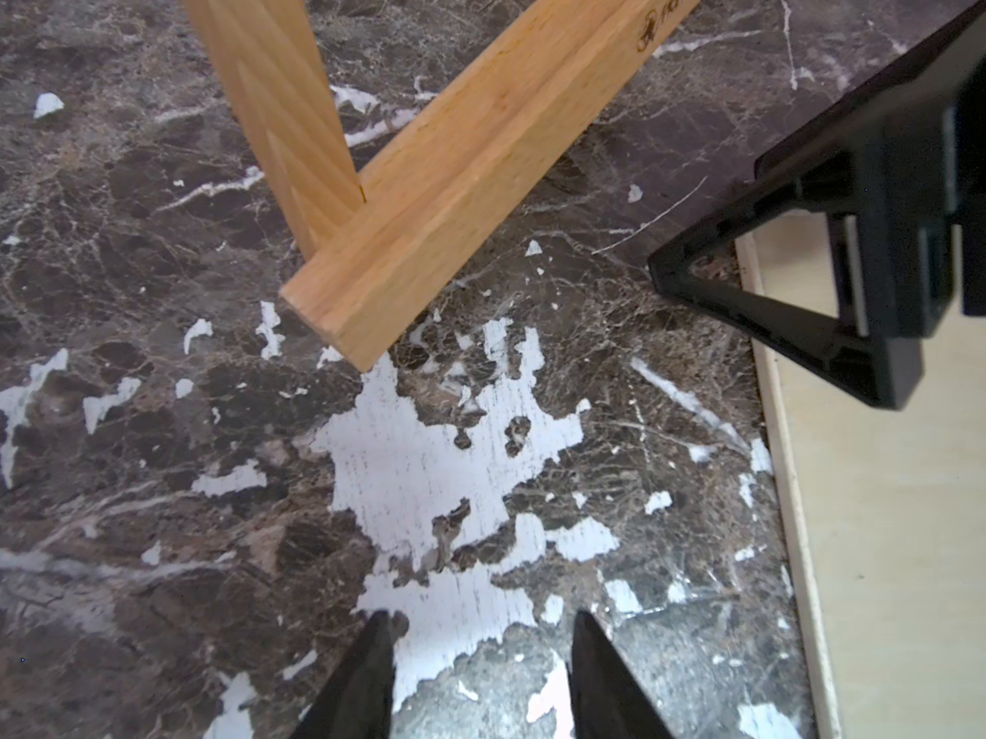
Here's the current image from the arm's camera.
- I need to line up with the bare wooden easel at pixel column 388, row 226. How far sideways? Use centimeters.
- 2.5 cm left
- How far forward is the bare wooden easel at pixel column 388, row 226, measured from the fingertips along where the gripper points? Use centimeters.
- 6.1 cm
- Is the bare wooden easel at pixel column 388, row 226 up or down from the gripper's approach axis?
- up
